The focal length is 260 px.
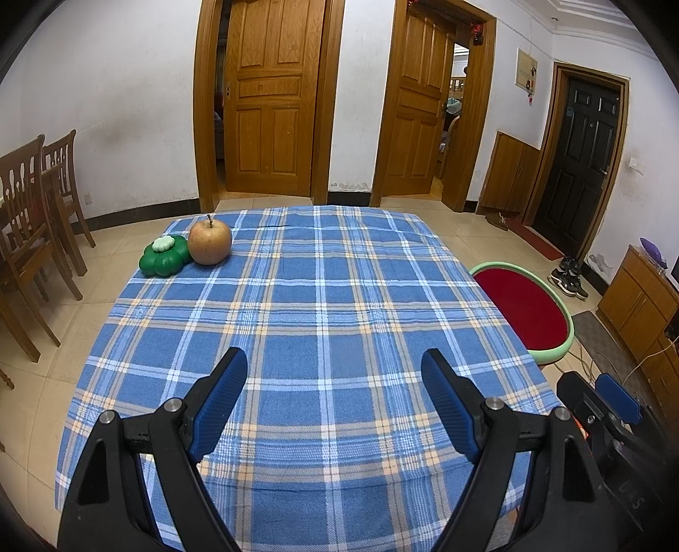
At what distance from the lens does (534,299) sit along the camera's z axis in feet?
1.394

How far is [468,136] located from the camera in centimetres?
186.4

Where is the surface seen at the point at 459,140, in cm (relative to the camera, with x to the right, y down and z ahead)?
(116.1, -131.9, 199.8)

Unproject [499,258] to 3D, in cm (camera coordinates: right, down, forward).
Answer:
(118.2, -15.9, 162.0)

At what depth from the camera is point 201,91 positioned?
1216mm

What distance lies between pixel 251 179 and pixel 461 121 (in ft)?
6.506

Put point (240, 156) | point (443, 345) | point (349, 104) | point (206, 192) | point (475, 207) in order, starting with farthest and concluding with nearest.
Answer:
point (475, 207) > point (240, 156) > point (206, 192) > point (349, 104) > point (443, 345)

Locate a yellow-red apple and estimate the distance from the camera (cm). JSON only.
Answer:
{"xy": [209, 243], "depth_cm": 32.8}

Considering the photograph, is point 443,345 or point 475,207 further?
point 475,207

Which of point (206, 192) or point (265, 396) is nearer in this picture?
point (265, 396)

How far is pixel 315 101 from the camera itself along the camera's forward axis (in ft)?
5.293

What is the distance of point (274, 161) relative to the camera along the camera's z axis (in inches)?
76.39

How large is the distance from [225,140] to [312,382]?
2.256m

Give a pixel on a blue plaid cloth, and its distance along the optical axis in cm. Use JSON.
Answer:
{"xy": [322, 322], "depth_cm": 29.1}

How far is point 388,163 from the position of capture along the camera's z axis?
2110 millimetres

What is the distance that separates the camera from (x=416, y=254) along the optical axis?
1.417ft

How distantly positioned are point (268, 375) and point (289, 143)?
2021 millimetres

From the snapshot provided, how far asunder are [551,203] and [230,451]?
321.2cm

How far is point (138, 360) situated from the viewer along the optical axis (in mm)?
211
